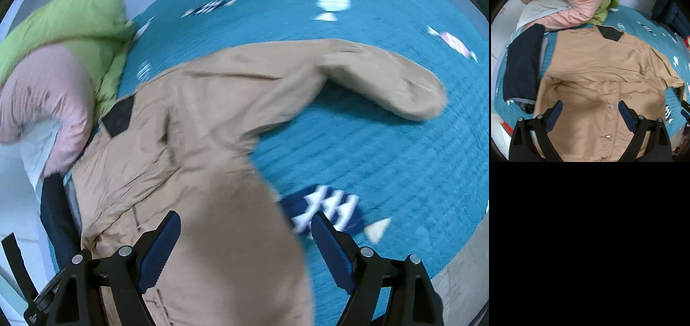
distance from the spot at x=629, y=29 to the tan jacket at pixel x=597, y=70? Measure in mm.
Best guess: 346 mm.
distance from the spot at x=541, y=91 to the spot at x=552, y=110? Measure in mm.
Best guess: 133 mm.
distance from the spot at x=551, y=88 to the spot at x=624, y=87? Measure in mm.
Best guess: 204 mm.
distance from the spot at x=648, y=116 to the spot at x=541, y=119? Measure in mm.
Best guess: 266 mm.
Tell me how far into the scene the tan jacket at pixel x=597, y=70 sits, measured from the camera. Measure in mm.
It's about 212 mm away.
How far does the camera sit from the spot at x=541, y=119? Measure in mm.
Around 60 mm.
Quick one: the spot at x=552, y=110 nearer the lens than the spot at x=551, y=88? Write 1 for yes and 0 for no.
1
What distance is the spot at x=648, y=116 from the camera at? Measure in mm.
167 mm from the camera.
